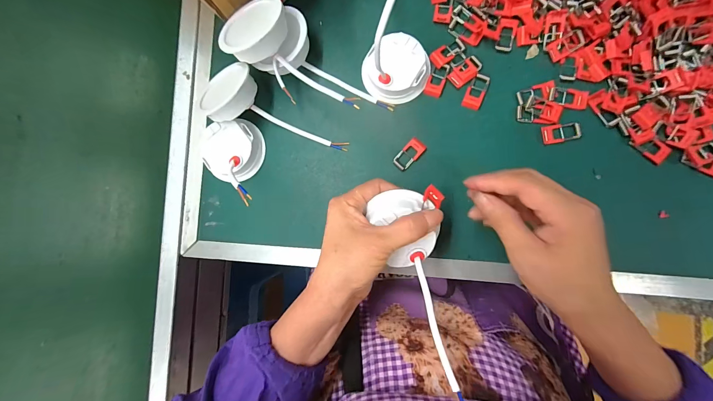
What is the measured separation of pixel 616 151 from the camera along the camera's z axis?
0.295 metres

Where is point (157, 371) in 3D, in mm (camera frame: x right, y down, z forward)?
(-229, 198, 345)

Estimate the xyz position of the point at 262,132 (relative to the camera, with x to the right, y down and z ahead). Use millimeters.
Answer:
(-107, -78, 342)

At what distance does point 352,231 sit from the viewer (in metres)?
0.240

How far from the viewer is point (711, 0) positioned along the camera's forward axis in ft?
0.880

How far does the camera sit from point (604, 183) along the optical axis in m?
0.298

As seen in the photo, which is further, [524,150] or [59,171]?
[59,171]

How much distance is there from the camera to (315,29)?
342mm

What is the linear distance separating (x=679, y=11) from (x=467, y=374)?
38.2 centimetres

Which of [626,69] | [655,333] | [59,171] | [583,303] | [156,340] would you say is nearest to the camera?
[583,303]

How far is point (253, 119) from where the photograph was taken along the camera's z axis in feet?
1.106

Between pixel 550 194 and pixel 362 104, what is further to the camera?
pixel 362 104

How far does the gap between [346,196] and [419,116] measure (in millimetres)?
136

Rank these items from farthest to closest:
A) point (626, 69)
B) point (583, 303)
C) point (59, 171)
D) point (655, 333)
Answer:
point (655, 333)
point (59, 171)
point (626, 69)
point (583, 303)

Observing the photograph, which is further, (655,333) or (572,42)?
(655,333)

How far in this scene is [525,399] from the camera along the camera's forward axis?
0.851 feet

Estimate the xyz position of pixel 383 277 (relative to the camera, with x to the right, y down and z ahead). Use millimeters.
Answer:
(36, 105, 411)

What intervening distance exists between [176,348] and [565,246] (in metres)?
0.414

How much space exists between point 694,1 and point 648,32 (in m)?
0.043

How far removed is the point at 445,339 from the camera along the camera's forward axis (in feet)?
0.975

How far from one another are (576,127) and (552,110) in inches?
1.14

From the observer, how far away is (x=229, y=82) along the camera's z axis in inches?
12.56

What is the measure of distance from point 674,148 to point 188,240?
1.696ft
